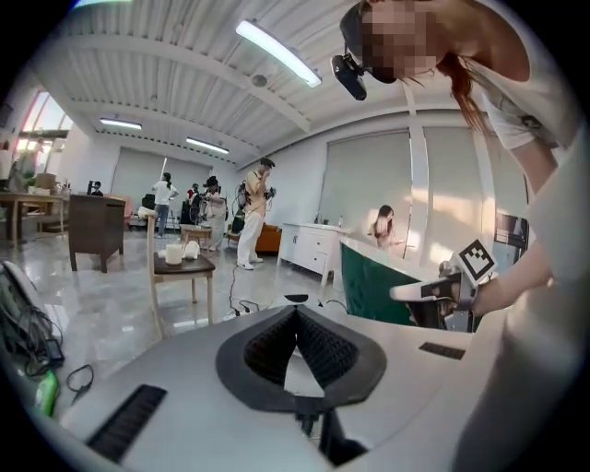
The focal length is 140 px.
Q: distance from camera to point 312,123? Tell me briefly.
A: It's about 244 cm away.
Q: Estimate how far the chair seen at 180,272 lies from point 395,242 in the physical scene. Tell me briefly.
A: That's roughly 235 cm.
Q: dist point 257,188 to point 382,121? Tell me briefly.
A: Looks like 239 cm.
Q: Does the chair seen at 180,272 fall at a range of less than 100 cm from the camera? Yes or no?
A: yes
Q: the camera and point 314,148 more than 110 cm apart? Yes or no?
A: yes
Q: What's the depth to point 341,170? Tell me briefly.
A: The depth is 239 cm.
Q: In the actual world, point 327,138 is how far from point 312,123? Tell me briefly.
A: Roughly 48 cm.
